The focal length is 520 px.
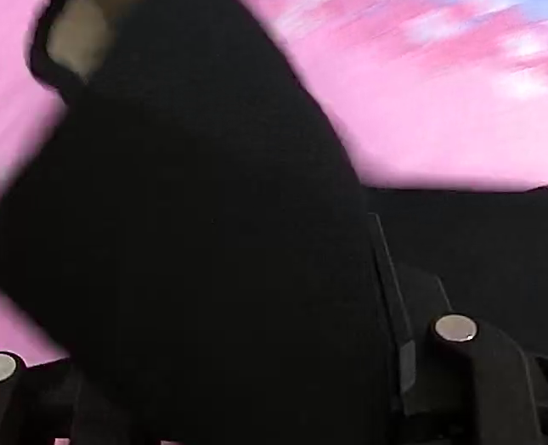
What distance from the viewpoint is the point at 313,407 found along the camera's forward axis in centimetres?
7.5

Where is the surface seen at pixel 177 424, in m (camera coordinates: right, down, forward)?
(-0.015, 0.031, 0.074)

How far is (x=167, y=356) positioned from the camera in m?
0.075

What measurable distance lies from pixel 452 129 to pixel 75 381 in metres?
0.288

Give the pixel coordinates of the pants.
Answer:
(205, 221)

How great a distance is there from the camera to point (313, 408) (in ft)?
0.246

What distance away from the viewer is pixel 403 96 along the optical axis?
327 millimetres

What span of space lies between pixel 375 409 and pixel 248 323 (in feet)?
0.076

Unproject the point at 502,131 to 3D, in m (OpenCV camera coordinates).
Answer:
(0.151, -0.055, 0.319)

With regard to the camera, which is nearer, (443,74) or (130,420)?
(130,420)

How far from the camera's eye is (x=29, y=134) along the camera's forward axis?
277 millimetres

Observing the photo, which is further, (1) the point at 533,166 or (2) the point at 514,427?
(1) the point at 533,166

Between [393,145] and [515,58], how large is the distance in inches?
6.06

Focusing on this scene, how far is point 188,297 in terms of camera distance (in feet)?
0.250

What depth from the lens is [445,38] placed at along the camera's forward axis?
365 mm

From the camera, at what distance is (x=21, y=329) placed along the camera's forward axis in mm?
220

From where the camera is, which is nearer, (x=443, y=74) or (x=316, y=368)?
(x=316, y=368)

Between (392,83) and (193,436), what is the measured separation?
30.1 cm
